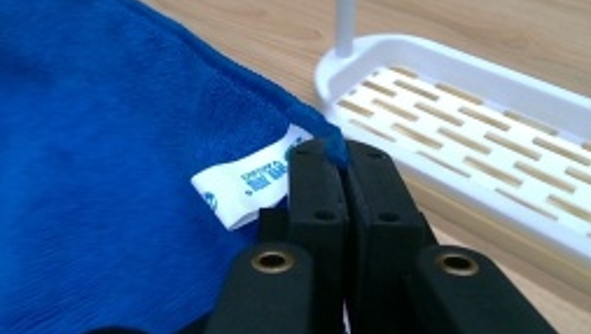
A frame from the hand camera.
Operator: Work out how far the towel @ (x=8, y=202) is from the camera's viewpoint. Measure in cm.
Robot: About 19.5 cm.
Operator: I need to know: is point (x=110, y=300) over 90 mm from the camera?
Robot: Yes.
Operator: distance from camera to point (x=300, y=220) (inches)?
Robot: About 3.2 in.
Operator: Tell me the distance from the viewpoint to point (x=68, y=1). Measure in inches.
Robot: About 8.6 in.
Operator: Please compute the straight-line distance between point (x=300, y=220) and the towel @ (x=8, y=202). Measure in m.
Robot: About 0.160 m.
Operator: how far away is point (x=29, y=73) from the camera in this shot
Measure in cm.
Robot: About 23.5 cm.
